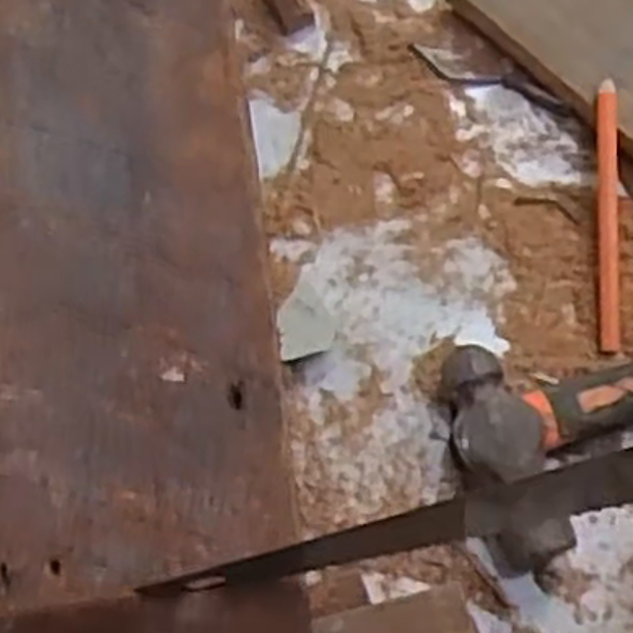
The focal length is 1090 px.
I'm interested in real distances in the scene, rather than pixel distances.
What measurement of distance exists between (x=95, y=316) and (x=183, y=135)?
0.349 feet

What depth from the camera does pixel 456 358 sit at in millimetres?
576

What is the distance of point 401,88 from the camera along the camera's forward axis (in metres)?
0.68

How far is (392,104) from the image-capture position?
67.2 centimetres

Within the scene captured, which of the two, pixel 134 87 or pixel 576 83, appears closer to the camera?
pixel 134 87

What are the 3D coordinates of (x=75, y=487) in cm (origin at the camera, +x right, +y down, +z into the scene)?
(-10.9, 7.8, 49.3)

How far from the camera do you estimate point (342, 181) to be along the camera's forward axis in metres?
0.65

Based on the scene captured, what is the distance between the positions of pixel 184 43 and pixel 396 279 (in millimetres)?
175

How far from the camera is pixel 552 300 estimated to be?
62.6 centimetres

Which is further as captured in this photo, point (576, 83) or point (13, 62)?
point (576, 83)

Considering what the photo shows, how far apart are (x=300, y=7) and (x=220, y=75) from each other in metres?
0.13

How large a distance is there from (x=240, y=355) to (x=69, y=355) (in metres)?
0.08

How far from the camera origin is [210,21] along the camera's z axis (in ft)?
1.95

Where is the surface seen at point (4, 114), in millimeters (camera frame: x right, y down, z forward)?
(-162, -104, 572)

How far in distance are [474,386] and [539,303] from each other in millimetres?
82

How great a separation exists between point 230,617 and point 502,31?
1.287ft

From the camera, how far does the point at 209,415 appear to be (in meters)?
0.51

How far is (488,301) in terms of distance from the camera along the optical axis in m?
0.63

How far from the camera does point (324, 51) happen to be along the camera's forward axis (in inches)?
27.04

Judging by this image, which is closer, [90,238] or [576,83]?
[90,238]

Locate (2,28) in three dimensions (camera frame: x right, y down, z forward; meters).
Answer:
(-0.166, -0.152, 0.588)
